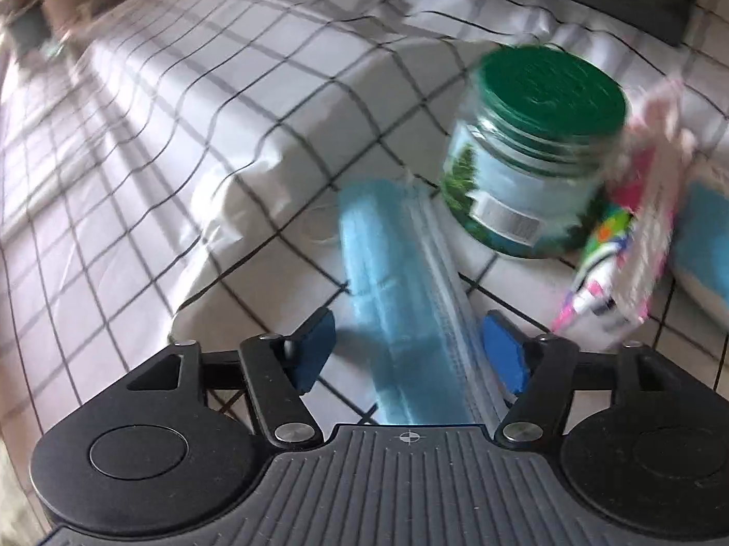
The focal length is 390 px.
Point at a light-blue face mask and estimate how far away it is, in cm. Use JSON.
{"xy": [416, 327], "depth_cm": 15.6}
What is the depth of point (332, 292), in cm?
17.2
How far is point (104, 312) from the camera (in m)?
0.157
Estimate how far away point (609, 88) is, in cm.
14.1
